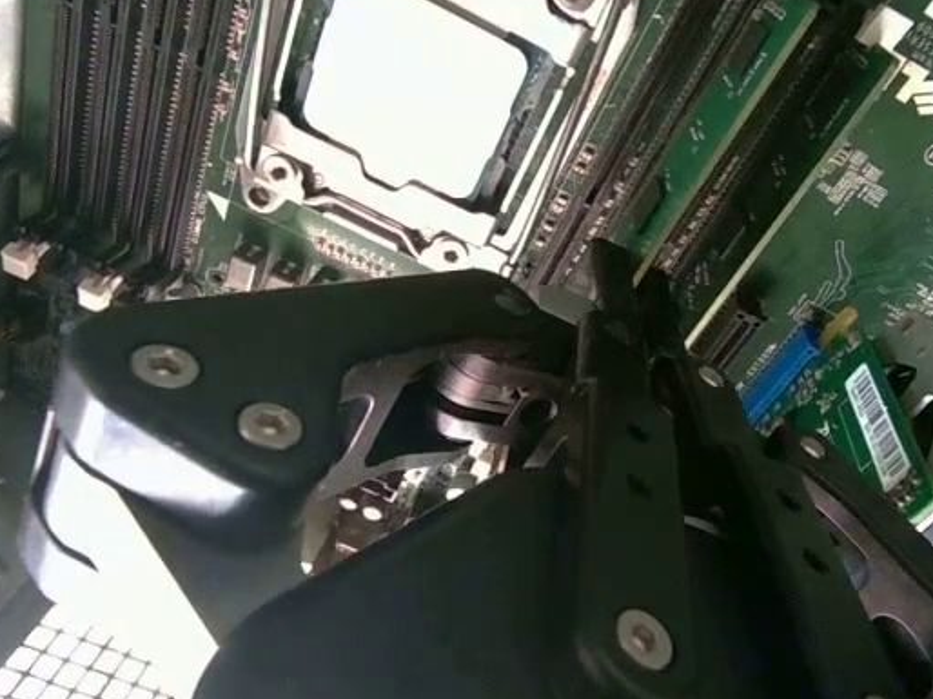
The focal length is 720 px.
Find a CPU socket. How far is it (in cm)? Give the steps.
Pixel: (456, 37)
Edges: (281, 42), (598, 103)
Span in the image = √((598 − 281)² + (103 − 42)²) = 323 px
Actual span ≈ 7.2 cm
Depth = focal length × actual span ÷ span in the image = 720 × 7.2 ÷ 323 = 16.0 cm
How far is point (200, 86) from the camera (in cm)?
16.8
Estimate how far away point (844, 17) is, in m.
0.146
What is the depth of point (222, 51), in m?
0.166
